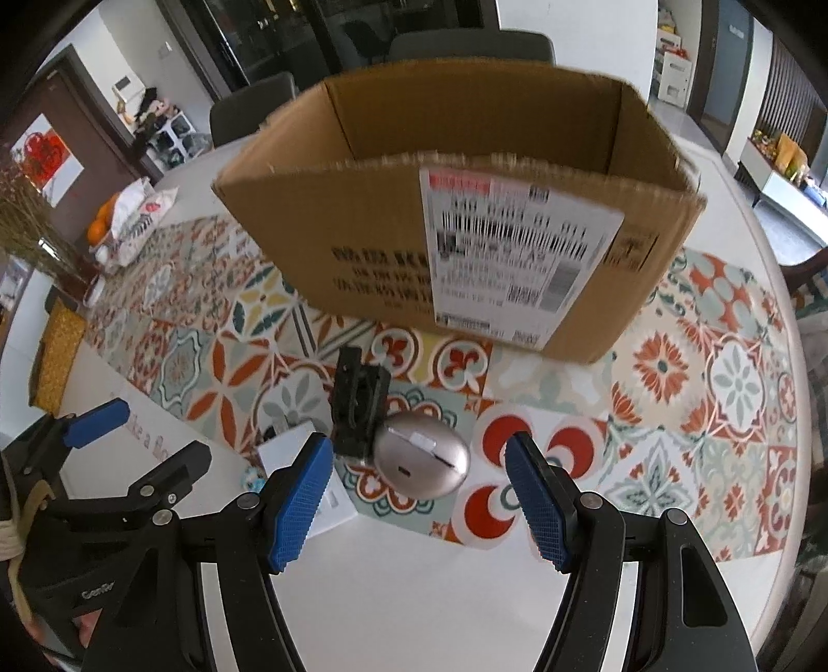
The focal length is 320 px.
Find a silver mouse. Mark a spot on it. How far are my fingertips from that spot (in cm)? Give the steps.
Where the fingertips would meet: at (421, 444), depth ≈ 12.9 cm
Silver mouse: at (420, 456), depth ≈ 17.6 cm
Forward = object depth − fingertip depth = 17.6 − 12.9 = 4.7 cm
Right of the fingertips ≈ 0.0 cm
Down from the fingertips ≈ 2.0 cm
Straight-line distance = √(forward² + right² + down²) = √(4.7² + 0.0² + 2.0²) = 5.1 cm
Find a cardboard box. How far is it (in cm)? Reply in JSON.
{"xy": [331, 187], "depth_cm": 11.7}
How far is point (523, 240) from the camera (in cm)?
11.5
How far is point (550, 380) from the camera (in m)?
0.206
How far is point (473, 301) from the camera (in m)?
0.171
